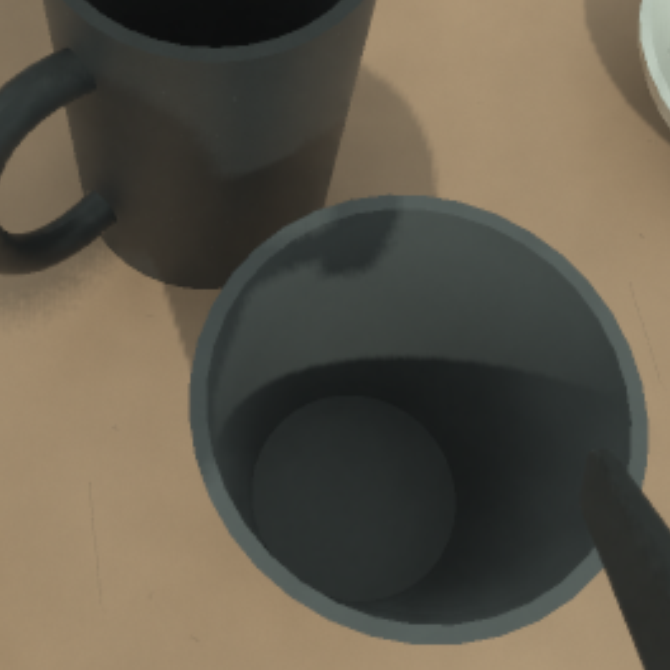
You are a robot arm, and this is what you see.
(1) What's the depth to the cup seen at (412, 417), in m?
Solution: ~0.278 metres
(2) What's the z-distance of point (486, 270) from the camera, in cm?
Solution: ~21.6 centimetres
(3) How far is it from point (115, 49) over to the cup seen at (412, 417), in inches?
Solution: ~5.1 inches
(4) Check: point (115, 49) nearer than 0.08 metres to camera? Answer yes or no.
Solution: No
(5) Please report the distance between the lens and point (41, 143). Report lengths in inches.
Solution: ~11.6 inches
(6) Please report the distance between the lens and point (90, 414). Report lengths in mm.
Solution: ~272 millimetres
